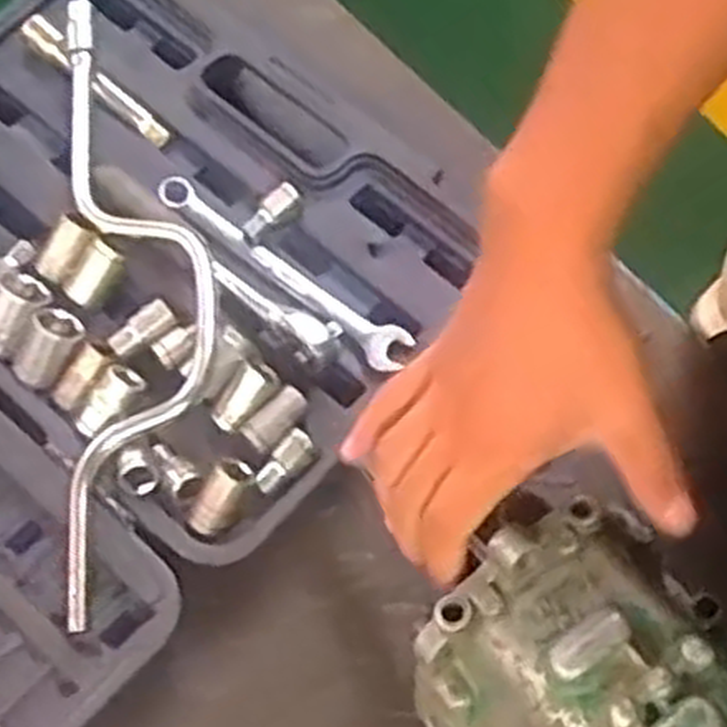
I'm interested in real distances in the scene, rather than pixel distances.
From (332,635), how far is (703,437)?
9.85 inches

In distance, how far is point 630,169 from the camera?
15.84 inches

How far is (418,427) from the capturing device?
18.14 inches

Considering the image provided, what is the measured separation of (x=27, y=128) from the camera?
76.9 centimetres

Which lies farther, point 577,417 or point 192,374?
point 192,374

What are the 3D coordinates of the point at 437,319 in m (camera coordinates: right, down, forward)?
(0.045, -0.027, 0.673)

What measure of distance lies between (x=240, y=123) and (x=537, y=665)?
45.3cm

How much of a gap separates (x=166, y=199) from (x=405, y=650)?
32.0 centimetres

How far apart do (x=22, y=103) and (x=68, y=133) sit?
0.158 ft

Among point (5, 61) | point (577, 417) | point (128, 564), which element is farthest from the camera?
point (5, 61)

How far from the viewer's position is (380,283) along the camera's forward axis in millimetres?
686

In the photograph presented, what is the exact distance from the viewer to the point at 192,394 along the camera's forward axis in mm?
623

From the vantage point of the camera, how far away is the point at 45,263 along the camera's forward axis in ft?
2.30

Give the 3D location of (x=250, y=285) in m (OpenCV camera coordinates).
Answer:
(-0.069, -0.048, 0.676)

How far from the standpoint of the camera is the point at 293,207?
69.7 centimetres

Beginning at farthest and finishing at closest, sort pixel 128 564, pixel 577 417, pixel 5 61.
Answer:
1. pixel 5 61
2. pixel 128 564
3. pixel 577 417

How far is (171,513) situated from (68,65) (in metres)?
0.33

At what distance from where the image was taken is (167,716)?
1.979 ft

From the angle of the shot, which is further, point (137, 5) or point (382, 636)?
point (137, 5)

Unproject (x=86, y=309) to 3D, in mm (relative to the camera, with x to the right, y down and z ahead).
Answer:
(-169, -32, 684)

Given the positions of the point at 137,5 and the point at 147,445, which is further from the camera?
the point at 137,5

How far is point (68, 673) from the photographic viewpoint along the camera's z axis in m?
0.60

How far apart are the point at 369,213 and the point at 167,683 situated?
31.2cm
